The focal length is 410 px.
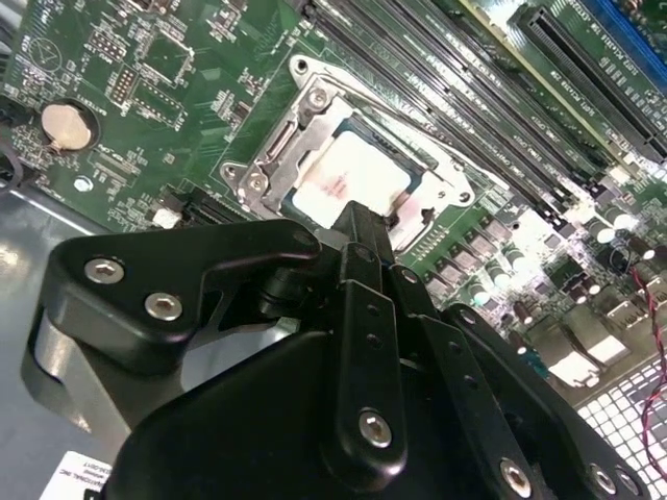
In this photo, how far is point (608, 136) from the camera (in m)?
0.182

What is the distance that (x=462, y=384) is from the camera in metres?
0.082

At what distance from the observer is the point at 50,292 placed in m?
0.067

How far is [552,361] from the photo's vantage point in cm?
21.5

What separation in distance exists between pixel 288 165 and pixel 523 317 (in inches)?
5.86

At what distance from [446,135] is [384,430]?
14.8 cm

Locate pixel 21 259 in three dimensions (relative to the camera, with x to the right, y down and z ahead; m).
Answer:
(-0.128, 0.005, 0.168)

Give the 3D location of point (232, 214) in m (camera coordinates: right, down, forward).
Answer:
(-0.048, -0.016, 0.199)

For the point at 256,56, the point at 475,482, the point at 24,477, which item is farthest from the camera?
the point at 256,56

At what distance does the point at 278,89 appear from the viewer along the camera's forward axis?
17.3 cm

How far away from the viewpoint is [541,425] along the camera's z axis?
0.091 metres

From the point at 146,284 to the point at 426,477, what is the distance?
0.189 feet

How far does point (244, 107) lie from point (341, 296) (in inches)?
4.53

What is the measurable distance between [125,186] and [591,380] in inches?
10.12

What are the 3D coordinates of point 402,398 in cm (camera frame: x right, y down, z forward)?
(1.2, 2.6, 7.2)

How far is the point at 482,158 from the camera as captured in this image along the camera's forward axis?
0.186 metres

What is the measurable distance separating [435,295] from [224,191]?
12.4 centimetres

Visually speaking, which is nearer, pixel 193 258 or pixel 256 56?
pixel 193 258

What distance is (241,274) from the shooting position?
0.096m

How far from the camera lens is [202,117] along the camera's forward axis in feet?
0.588

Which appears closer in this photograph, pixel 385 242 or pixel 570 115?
pixel 385 242

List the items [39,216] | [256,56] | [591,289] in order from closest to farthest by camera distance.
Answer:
[256,56]
[39,216]
[591,289]

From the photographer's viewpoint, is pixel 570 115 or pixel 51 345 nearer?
pixel 51 345
